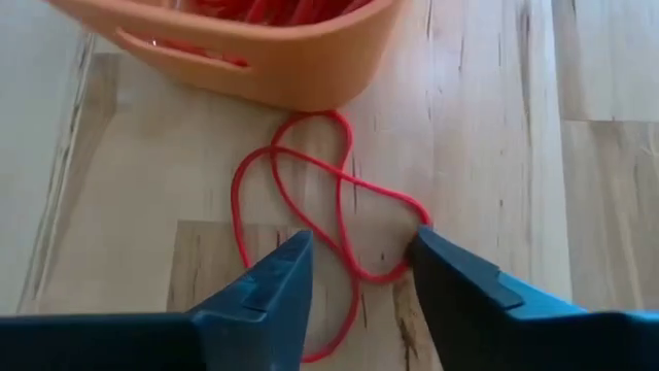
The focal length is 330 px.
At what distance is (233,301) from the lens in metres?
0.061

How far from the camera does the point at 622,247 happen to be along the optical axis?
0.349ft

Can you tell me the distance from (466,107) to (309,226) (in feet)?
0.223

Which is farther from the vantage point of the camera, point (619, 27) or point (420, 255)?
point (619, 27)

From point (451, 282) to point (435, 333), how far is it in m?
0.019

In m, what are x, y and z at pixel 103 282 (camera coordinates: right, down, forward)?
(-0.078, 0.032, 0.112)

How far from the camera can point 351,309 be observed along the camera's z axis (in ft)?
0.350

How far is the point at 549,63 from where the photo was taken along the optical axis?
0.118 metres

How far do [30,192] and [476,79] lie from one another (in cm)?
16.3

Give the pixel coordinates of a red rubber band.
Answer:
(320, 201)

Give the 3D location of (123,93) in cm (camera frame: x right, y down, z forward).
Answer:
(-7.9, -3.4, 12.3)

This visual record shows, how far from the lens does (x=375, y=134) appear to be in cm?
11.6

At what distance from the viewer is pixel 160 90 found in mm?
123

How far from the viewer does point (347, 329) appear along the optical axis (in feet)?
0.347

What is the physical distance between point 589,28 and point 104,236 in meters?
0.186

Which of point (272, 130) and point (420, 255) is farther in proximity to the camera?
point (272, 130)

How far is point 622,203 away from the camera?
0.356 feet
